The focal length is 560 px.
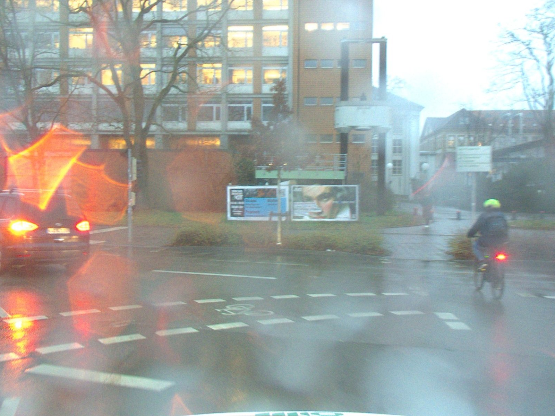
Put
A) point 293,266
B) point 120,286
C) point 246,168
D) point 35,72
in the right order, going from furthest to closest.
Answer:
1. point 246,168
2. point 35,72
3. point 293,266
4. point 120,286

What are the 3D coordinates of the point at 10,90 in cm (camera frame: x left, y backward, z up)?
(1388, -2886, 582)

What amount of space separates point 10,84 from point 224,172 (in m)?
18.1

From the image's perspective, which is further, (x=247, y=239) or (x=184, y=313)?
(x=247, y=239)

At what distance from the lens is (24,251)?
11.2 m

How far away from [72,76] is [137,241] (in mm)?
15063

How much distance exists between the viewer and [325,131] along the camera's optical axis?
56.9 meters

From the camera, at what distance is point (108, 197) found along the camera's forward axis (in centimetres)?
4540

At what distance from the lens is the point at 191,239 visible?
20.4m

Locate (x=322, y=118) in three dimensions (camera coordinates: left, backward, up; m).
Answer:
(-4.55, -56.86, 8.65)

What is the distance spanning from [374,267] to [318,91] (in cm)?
4084

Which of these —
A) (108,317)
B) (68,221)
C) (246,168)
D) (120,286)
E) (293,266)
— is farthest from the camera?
(246,168)

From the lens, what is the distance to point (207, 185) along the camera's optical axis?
1751 inches

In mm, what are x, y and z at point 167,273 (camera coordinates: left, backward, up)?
(2553, -12915, -1436)

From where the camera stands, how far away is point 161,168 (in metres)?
44.9

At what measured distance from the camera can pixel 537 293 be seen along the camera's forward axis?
10.4 meters

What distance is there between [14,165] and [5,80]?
20.6m

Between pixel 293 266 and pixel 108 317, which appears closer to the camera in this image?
pixel 108 317

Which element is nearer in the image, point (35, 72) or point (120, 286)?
point (120, 286)

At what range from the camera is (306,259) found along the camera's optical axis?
62.0 ft

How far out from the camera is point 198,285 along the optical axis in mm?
11031

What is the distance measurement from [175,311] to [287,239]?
440 inches

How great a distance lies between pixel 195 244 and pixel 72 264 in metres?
8.67
